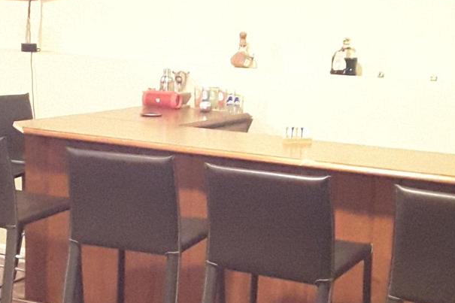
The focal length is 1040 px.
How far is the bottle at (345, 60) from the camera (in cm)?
471.0
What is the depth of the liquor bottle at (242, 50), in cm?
487.7
